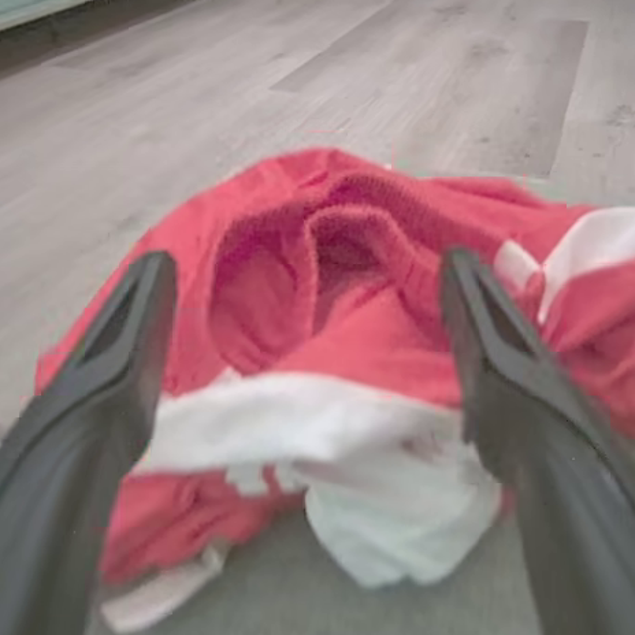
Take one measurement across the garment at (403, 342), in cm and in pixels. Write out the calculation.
Real span ≈ 14.4 cm
Edge pixels: (375, 165), (440, 576)
Span in pixels = sqrt((440 - 375)^2 + (576 - 165)^2) = 416 px
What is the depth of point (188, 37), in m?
2.185
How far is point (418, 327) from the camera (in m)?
0.225
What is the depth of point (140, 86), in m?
1.780
